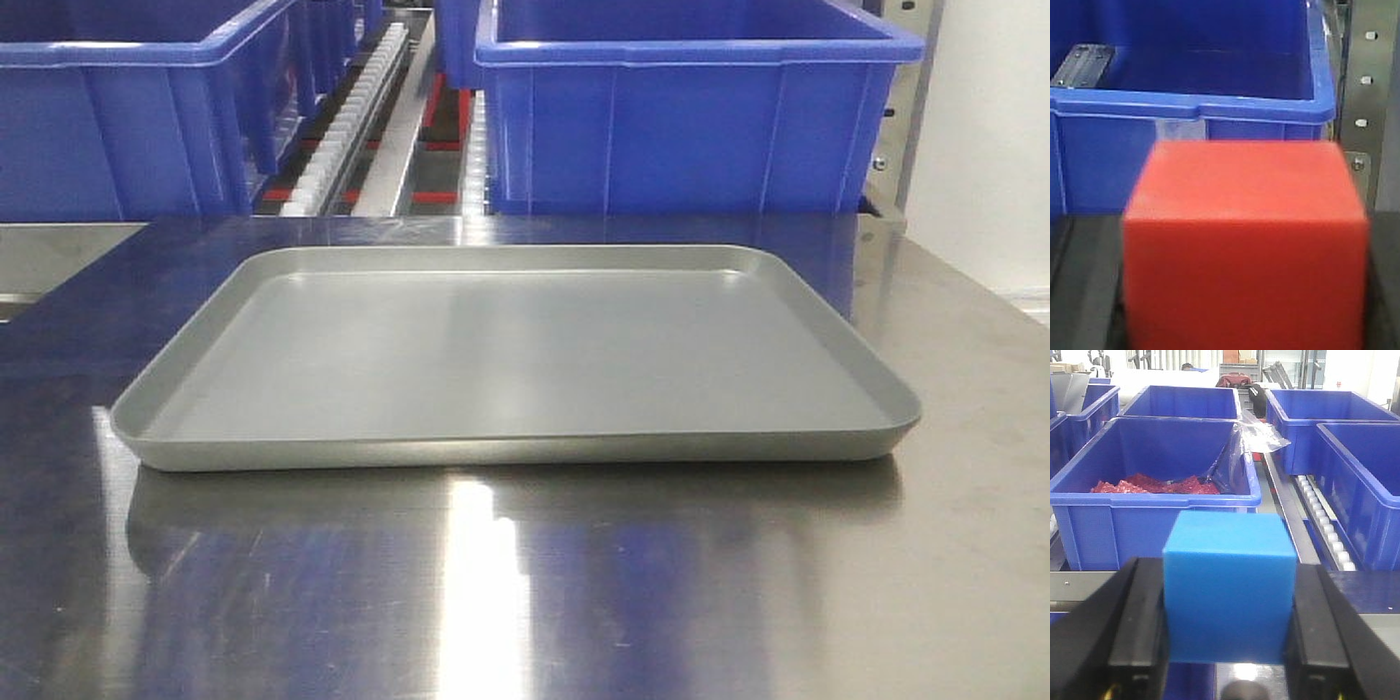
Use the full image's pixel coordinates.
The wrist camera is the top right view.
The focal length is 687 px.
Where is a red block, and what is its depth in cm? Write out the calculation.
Pixel: (1246, 266)
Endpoints: (1124, 285), (1366, 285)
Size in pixels = 1366 - 1124 = 242 px
True size ≈ 3.1 cm
Distance from the camera = focal length * true size / size in pixels = 687 * 3.1 / 242 = 8.8 cm
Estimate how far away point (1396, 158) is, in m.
0.889
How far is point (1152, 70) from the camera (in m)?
0.974
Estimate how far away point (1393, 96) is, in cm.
90.0
